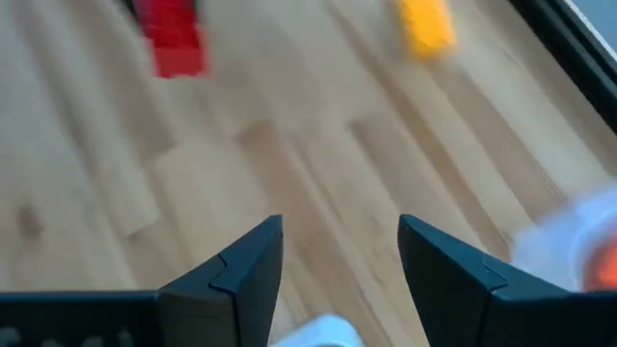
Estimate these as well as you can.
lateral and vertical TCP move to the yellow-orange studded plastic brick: Right: 8 centimeters; up: 9 centimeters.
